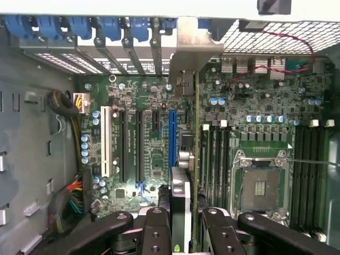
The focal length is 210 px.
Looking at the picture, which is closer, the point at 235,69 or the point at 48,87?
the point at 48,87

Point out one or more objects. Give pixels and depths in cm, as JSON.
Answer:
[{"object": "motherboard", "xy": [149, 138], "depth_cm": 26.4}, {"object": "gpu", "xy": [180, 196], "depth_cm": 12.2}]

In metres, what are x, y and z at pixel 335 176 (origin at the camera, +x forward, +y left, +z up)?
(0.264, -0.212, -0.059)

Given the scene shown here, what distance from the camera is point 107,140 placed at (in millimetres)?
249

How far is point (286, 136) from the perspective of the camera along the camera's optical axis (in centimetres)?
26.3

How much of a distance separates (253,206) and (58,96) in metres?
0.264

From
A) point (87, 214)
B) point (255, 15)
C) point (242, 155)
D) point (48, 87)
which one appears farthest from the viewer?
point (242, 155)

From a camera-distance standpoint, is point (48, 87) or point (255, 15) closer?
point (255, 15)

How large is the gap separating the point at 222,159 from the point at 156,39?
17.4 centimetres

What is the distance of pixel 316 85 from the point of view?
0.267m

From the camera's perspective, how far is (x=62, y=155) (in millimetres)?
229

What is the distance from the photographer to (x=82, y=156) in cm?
25.9

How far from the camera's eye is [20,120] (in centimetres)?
16.4

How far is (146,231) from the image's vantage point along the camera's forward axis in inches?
3.37

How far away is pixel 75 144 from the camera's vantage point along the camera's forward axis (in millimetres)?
260

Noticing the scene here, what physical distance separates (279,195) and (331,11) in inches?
8.95

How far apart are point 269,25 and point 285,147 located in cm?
17.6

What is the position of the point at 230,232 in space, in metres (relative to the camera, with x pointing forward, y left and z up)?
(0.085, -0.025, -0.042)
